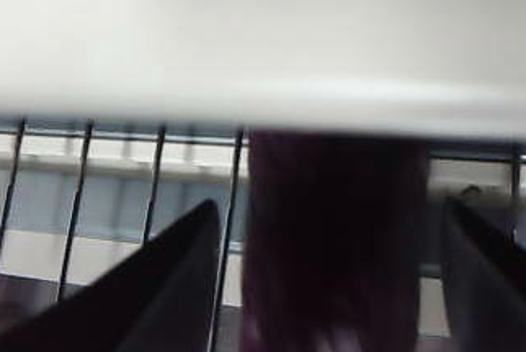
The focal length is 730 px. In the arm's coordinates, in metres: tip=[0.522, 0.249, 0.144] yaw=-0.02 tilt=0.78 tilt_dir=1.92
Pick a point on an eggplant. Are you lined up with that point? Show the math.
Eggplant: at (330, 308)
Spot straight below the gripper: (334, 218)
Gap right in the picture ≈ 0.000 m
Gap up in the picture ≈ -0.016 m
Picture right, in the arm's axes = (cos(yaw), sin(yaw)) = (cos(-0.02), sin(-0.02)) = (1.000, -0.020)
Picture up, in the arm's axes = (-sin(yaw), cos(yaw)) = (0.020, 1.000)
Move = gap right × picture right + gap up × picture up = 0.000 × (1.000, -0.020) + (-0.016) × (0.020, 1.000) = (0.000, -0.016) m
New position = tip + move = (0.522, 0.249) + (0.000, -0.016) = (0.522, 0.233) m
Distance to move = √(0.000² + (-0.016)²) = 0.016 m
Lined up (within 0.02 m)? 0.016 < 0.02, so yes
